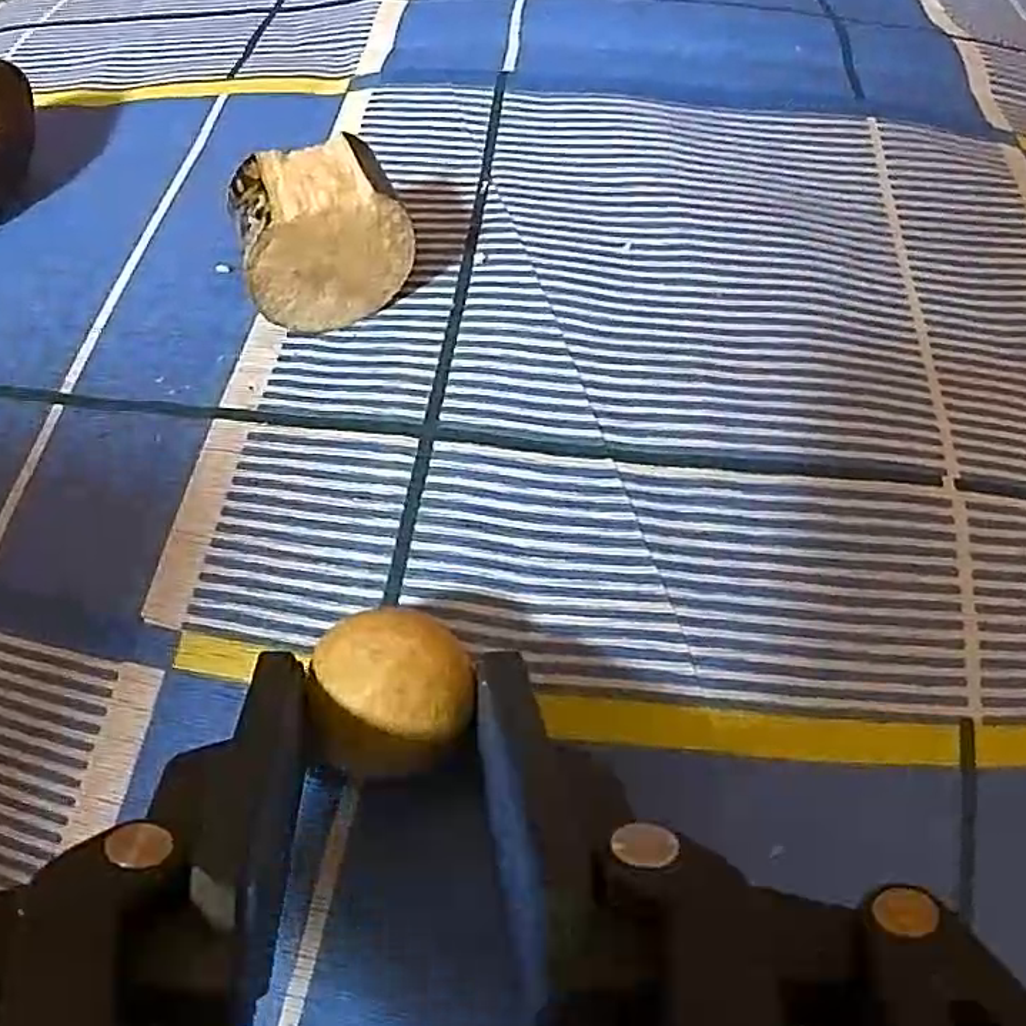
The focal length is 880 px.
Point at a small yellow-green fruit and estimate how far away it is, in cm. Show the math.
Location: (394, 694)
Edge pixels: (391, 607), (391, 775)
Size in the image = 775 - 607 = 168 px
Physical size ≈ 2.2 cm
Distance = focal length * physical size / size in the image = 880 * 2.2 / 168 = 11.5 cm
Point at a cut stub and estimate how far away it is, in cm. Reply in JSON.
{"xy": [323, 223], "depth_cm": 15.1}
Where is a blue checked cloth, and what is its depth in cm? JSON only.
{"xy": [958, 417], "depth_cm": 13.5}
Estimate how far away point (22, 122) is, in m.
0.198
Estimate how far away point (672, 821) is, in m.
0.107
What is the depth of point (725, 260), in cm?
16.4
